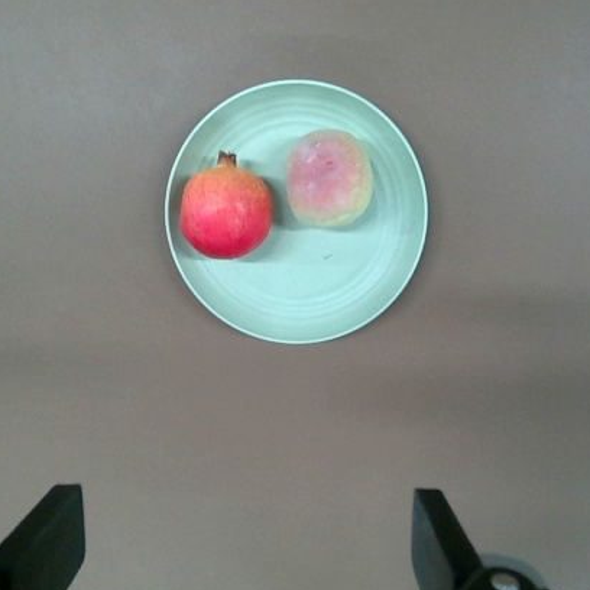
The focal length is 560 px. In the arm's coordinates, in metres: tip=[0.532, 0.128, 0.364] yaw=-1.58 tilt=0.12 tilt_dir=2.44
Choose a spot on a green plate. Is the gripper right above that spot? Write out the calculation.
Green plate: pixel (313, 284)
Going straight down, the gripper lands at: (304, 281)
Offset right in the image ≈ 0.008 m
Offset up in the image ≈ -0.003 m
Image right, in the arm's axes = (cos(yaw), sin(yaw)) = (cos(-1.58), sin(-1.58)) = (-0.009, -1.000)
Image up, in the arm's axes = (-sin(yaw), cos(yaw)) = (1.000, -0.009)
Move = offset right × image right + offset up × image up = 0.008 × (-0.009, -1.000) + (-0.003) × (1.000, -0.009) = (-0.003, -0.008) m
New position = tip + move = (0.532, 0.128) + (-0.003, -0.008) = (0.529, 0.120) m
Distance to move = √((-0.003)² + (-0.008)²) = 0.009 m
Lined up (within 0.02 m)? 0.009 < 0.02, so yes
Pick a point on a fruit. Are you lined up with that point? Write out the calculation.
Fruit: pixel (226, 207)
Going straight down, the gripper lands at: (304, 281)
Offset right in the image ≈ -0.056 m
Offset up in the image ≈ 0.071 m
Image right, in the arm's axes = (cos(yaw), sin(yaw)) = (cos(-1.58), sin(-1.58)) = (-0.009, -1.000)
Image up, in the arm's axes = (-sin(yaw), cos(yaw)) = (1.000, -0.009)
Move = offset right × image right + offset up × image up = -0.056 × (-0.009, -1.000) + 0.071 × (1.000, -0.009) = (0.072, 0.055) m
New position = tip + move = (0.532, 0.128) + (0.072, 0.055) = (0.604, 0.183) m
Distance to move = √(0.072² + 0.055²) = 0.091 m
Lined up (within 0.02 m)? 0.091 ≥ 0.02, so no
